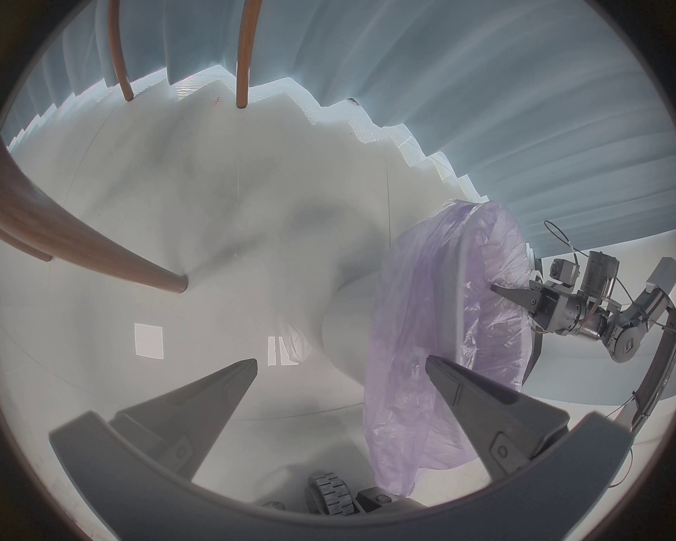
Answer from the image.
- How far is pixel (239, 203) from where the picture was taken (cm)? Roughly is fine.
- 30 cm.
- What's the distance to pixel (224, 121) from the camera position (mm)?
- 290 mm.
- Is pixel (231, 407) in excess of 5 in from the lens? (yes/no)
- No.
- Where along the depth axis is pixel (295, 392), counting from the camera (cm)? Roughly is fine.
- 30 cm.
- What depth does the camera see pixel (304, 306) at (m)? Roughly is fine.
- 0.33 m.
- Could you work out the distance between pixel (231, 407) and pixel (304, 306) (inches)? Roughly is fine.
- 11 in.
